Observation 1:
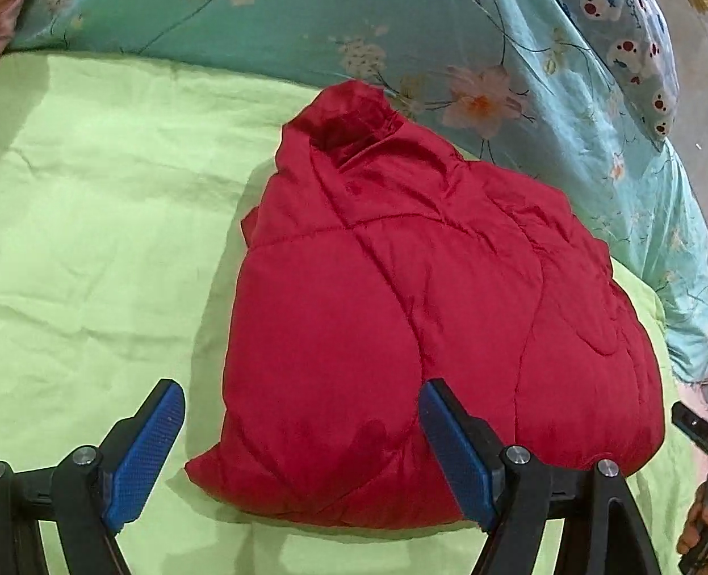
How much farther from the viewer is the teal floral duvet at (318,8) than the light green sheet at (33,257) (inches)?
~4.3 inches.

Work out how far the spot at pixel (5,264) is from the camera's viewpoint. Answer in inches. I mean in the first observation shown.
~5.5 inches.

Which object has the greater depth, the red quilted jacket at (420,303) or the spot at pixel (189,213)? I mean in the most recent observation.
The spot at pixel (189,213).

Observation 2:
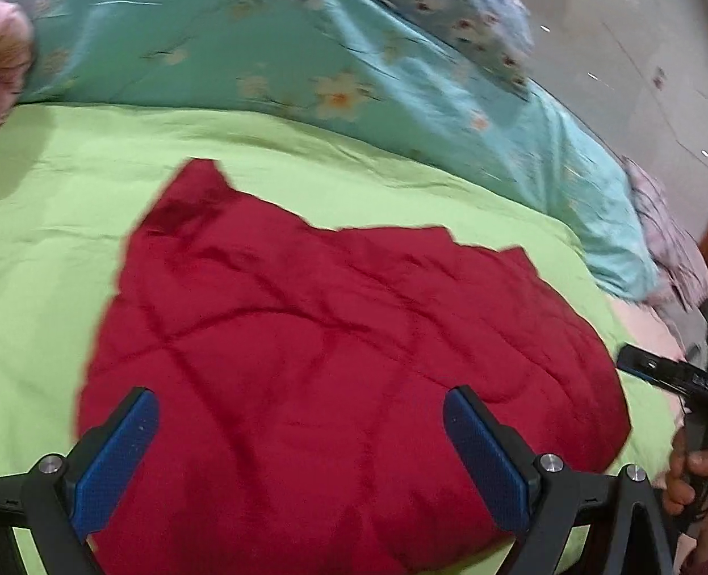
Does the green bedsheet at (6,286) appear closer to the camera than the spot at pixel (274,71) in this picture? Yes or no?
Yes.

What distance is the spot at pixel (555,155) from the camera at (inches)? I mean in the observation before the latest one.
~16.2 inches.

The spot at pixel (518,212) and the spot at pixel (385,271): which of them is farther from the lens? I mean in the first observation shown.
The spot at pixel (518,212).

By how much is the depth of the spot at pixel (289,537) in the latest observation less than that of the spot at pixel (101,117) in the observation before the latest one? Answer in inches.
3.4 inches.

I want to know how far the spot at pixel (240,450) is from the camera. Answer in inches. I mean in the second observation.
~5.9 inches.

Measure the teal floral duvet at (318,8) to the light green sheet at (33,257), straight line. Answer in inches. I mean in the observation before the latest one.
~12.9 inches.

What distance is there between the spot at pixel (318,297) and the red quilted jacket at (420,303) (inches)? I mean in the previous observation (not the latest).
~1.9 inches.

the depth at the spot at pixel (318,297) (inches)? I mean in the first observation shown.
~6.1 inches.

